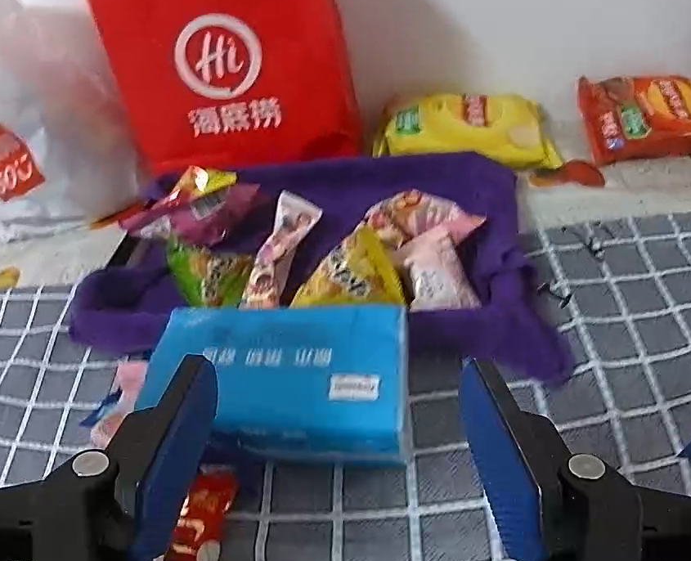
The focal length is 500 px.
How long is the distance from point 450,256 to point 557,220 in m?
0.133

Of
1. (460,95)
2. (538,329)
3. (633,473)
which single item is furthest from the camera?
(460,95)

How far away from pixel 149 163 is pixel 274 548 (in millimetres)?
421

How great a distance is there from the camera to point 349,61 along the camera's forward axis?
484mm

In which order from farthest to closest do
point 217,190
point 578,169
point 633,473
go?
point 578,169
point 217,190
point 633,473

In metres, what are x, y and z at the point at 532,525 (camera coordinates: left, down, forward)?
(-0.030, 0.040, 0.070)

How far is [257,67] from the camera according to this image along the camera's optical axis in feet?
1.408

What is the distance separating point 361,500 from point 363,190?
0.299 metres

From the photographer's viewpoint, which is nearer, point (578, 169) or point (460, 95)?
point (578, 169)

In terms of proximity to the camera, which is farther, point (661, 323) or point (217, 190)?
point (217, 190)

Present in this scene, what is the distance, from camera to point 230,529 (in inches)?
10.44

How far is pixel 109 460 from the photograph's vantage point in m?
0.074

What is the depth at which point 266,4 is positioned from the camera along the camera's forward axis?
38.4 centimetres

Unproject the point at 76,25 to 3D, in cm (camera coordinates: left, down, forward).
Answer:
(32.2, -29.7, 48.2)

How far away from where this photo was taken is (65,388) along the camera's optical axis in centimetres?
35.7

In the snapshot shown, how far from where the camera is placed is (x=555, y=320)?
0.337 metres

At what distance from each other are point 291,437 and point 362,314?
8.4 centimetres

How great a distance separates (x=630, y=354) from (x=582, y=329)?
40mm

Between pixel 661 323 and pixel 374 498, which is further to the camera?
pixel 661 323

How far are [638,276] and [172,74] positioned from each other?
0.453 m

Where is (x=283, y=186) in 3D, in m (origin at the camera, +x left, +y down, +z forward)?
(0.062, -0.093, 0.493)

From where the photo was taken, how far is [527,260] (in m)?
0.337

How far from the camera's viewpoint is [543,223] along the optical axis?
41.9 cm
